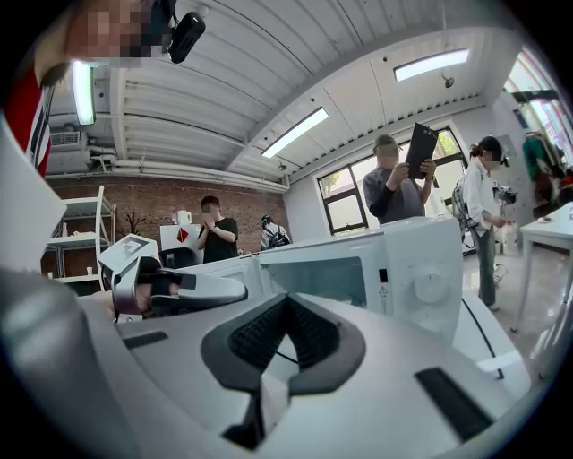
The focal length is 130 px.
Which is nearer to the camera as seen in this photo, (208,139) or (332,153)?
(208,139)

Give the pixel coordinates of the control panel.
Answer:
[421,279]

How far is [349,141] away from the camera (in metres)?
2.244

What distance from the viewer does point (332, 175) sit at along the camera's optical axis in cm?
284.1

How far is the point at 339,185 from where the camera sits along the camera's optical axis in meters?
2.765

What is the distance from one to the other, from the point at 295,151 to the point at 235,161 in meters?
1.144

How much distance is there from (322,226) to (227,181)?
2134 millimetres

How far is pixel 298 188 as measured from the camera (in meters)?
3.214

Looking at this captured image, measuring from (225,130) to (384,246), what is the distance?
7.110ft

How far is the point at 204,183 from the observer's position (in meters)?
2.130

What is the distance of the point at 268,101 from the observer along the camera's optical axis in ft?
4.164

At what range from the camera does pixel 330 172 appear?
112.23 inches

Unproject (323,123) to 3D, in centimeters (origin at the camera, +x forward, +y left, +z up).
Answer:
(174.3, -55.9, 158.9)

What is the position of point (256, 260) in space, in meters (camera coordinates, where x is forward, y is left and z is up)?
(0.347, 0.081, -0.089)

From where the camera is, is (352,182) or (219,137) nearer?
(219,137)

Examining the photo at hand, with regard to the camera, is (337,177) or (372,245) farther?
(337,177)

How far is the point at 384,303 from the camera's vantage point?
151mm

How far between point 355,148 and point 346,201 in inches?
42.34
